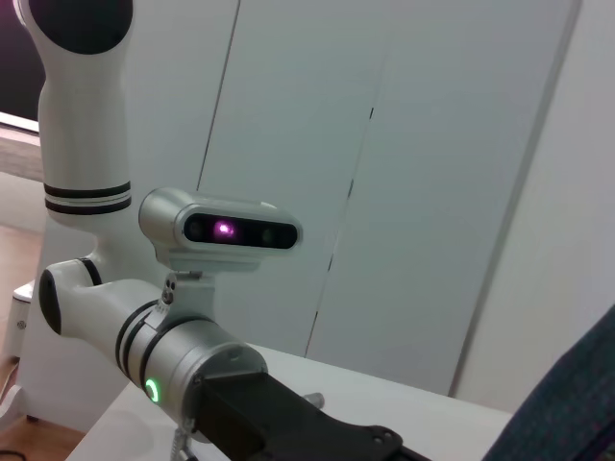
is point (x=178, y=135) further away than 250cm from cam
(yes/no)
No.
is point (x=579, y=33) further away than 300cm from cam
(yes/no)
No.
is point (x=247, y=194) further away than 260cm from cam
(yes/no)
No.
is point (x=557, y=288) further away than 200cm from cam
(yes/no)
No.
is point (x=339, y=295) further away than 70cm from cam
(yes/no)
Yes.
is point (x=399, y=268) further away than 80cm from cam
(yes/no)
Yes.
